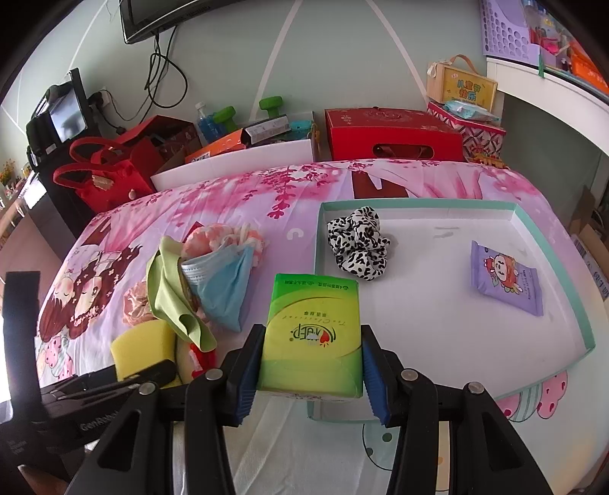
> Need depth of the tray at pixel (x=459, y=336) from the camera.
0.166 m, roughly.
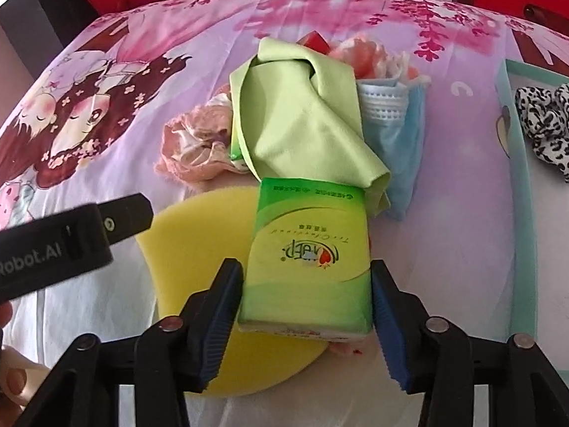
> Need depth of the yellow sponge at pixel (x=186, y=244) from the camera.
0.134 m, roughly.
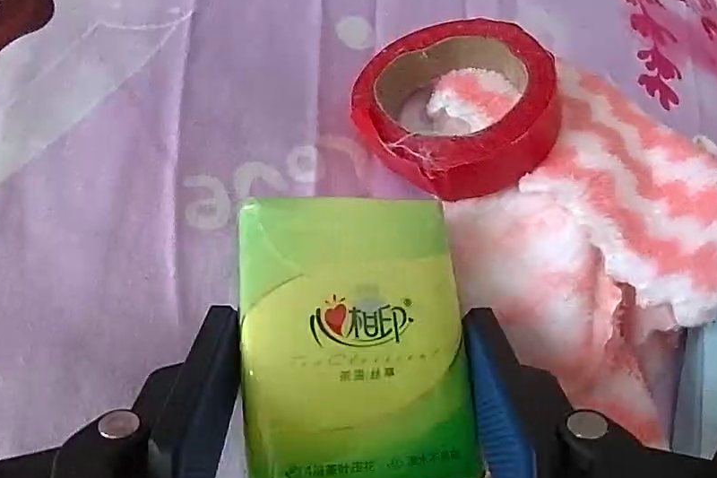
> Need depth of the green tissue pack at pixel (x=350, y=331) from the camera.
0.103 m, roughly.
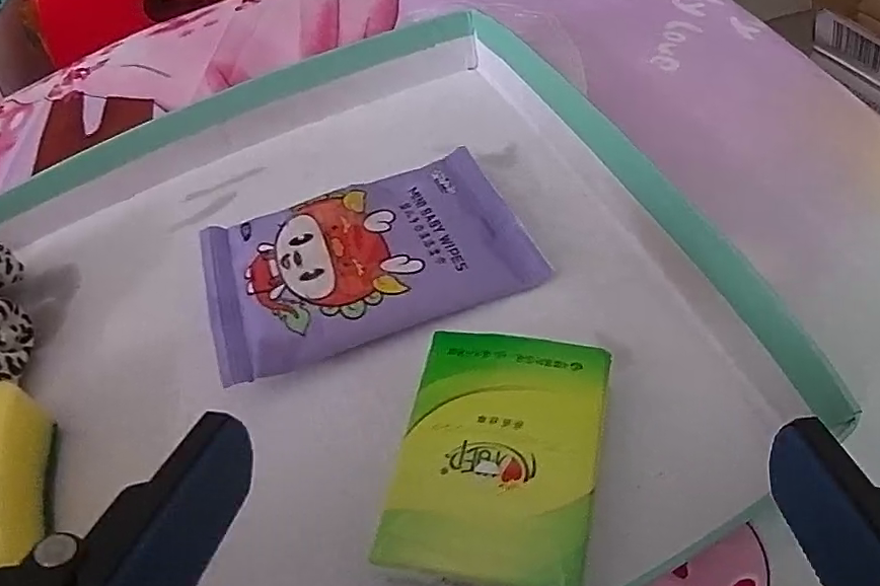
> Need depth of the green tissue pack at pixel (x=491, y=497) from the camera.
0.129 m, roughly.
